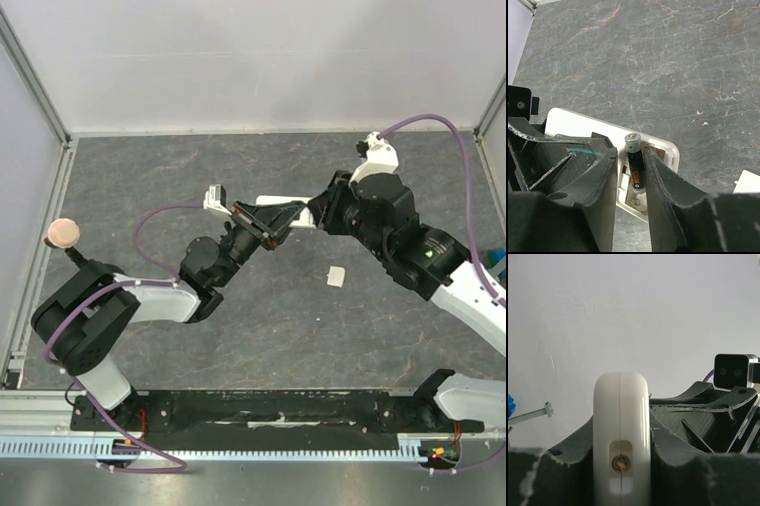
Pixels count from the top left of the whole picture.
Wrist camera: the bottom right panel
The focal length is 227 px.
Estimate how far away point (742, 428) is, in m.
0.199
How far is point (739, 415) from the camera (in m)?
0.203
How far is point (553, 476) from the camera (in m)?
0.045
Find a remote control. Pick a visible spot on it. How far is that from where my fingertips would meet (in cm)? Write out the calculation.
Where the fingertips would meet: at (624, 410), depth ≈ 14.9 cm
Remote control: at (621, 406), depth ≈ 6.5 cm
Ahead = object depth - fingertip depth = 6.5 - 14.9 = -8.4 cm
Right of the fingertips ≈ 0.1 cm
Down from the fingertips ≈ -1.2 cm
Total distance = √(ahead² + right² + down²) = √((-8.4)² + 0.1² + (-1.2)²) = 8.5 cm
